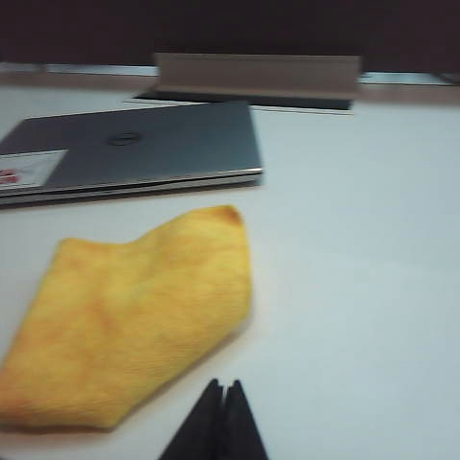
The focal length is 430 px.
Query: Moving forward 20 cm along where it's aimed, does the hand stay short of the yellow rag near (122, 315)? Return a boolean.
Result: false
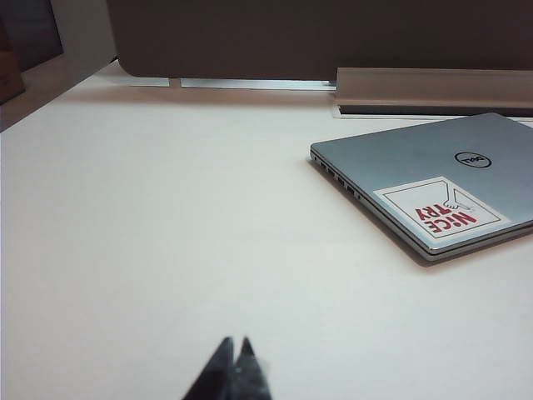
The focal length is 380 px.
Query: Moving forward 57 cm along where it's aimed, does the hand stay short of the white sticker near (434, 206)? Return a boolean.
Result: false
